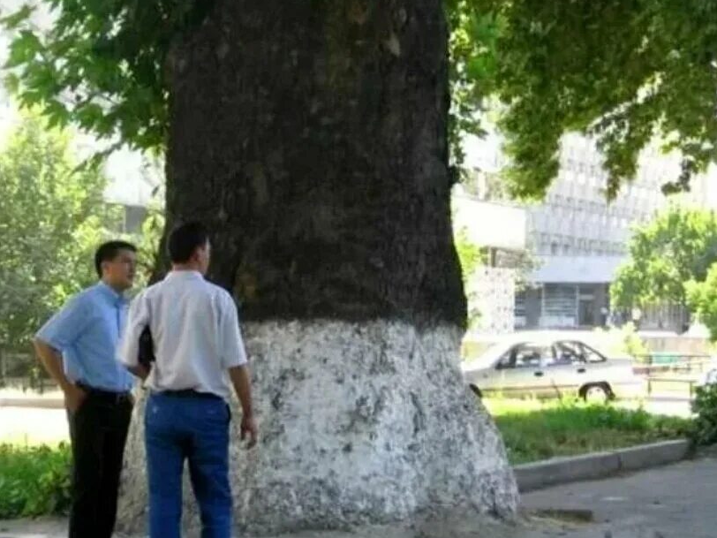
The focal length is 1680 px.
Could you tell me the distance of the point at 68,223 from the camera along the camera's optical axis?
135 feet

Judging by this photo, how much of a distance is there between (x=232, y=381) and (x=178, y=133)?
263 cm

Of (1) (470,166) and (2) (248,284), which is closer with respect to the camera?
(2) (248,284)

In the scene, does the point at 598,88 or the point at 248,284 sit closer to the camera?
the point at 248,284

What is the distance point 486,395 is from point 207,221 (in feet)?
76.5

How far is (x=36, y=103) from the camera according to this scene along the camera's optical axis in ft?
33.8

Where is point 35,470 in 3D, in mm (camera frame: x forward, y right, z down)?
(11239, -2164, 1350)

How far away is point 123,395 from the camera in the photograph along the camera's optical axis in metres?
7.92

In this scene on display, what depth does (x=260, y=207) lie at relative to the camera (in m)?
9.01

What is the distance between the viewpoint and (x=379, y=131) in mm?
9000

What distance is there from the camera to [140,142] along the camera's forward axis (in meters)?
10.5

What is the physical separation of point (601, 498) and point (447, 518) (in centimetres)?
503

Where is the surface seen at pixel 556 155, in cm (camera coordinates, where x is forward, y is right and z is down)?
(2400, 283, -161)

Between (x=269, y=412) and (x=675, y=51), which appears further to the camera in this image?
(x=675, y=51)

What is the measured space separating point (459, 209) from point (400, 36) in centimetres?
4351

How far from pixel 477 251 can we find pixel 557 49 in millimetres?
25814

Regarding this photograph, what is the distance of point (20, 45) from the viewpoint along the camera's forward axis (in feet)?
33.9

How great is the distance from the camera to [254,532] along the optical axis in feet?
28.3

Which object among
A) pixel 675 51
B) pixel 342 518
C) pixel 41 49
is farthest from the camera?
pixel 675 51

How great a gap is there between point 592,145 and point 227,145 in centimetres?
1843

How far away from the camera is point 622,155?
2428 centimetres

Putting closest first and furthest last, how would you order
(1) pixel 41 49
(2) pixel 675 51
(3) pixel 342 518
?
(3) pixel 342 518
(1) pixel 41 49
(2) pixel 675 51

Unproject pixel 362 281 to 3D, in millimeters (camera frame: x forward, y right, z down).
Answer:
(8998, 21, 66)
